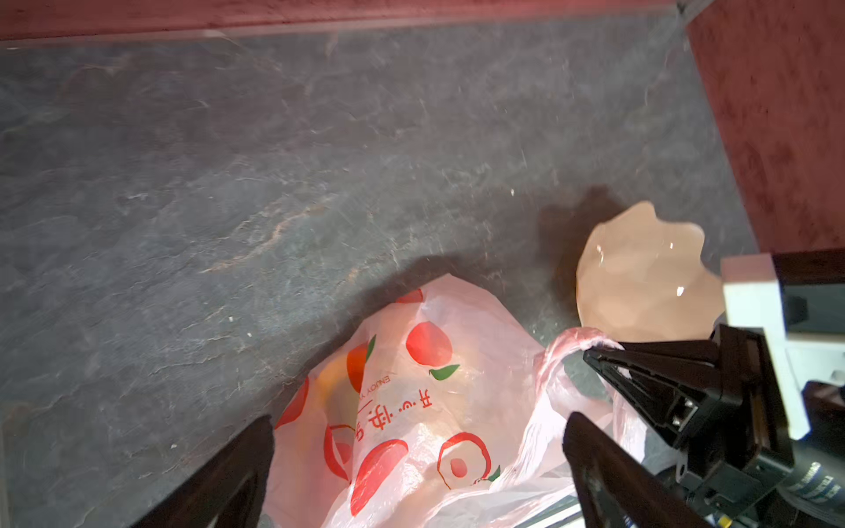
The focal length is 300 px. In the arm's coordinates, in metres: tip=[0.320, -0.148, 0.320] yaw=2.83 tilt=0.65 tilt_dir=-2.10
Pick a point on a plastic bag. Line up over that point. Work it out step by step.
Plastic bag: at (420, 426)
Spot straight below the gripper: (382, 352)
Offset right in the image ≈ 0.034 m
Offset up in the image ≈ -0.056 m
Image right, in the arm's axes = (cos(yaw), sin(yaw)) = (cos(2.83), sin(2.83)) = (-0.952, 0.307)
Image up, in the arm's axes = (-sin(yaw), cos(yaw)) = (-0.307, -0.952)
Move = offset right × image right + offset up × image up = 0.034 × (-0.952, 0.307) + (-0.056) × (-0.307, -0.952) = (-0.015, 0.064) m
Target = tip + move = (0.320, -0.148) + (-0.015, 0.064) = (0.305, -0.084) m
Length of the move = √((-0.015)² + 0.064²) = 0.066 m
Lined up before the move (within 0.02 m)? 0.066 ≥ 0.02, so no
